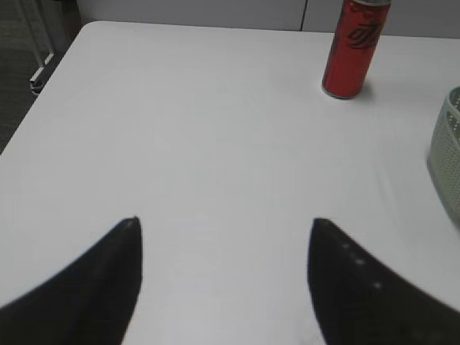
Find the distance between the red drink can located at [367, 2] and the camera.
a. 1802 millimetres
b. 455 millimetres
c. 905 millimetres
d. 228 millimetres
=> b.
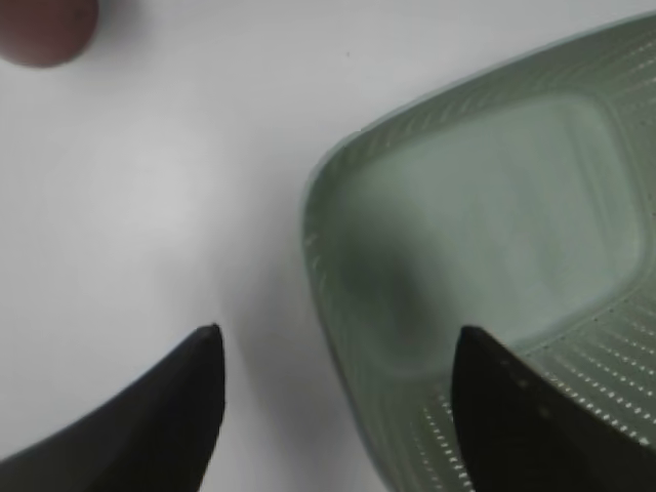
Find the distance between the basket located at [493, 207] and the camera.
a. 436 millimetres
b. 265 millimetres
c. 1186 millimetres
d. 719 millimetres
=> b.
